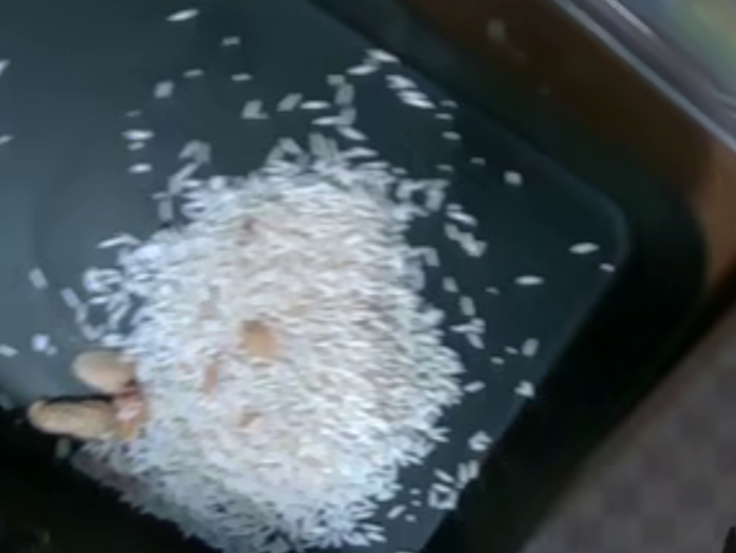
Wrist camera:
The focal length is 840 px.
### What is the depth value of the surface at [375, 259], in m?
That's 0.259m.

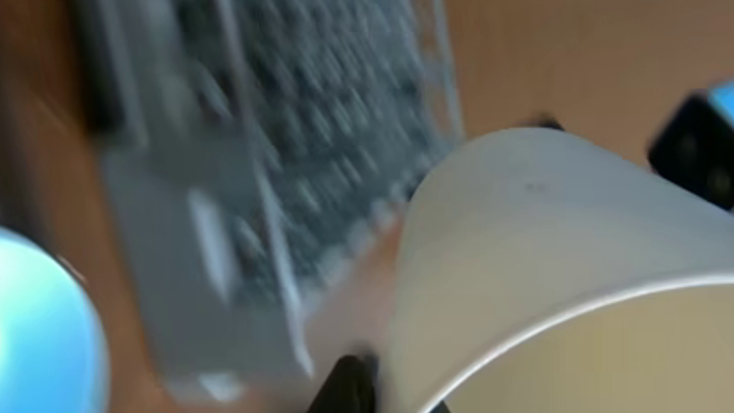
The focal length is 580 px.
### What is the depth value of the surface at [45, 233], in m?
That's 0.289m.

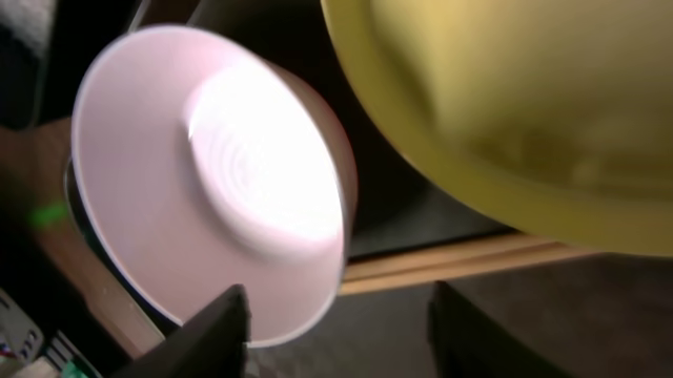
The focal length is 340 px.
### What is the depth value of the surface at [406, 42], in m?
That's 0.121m.

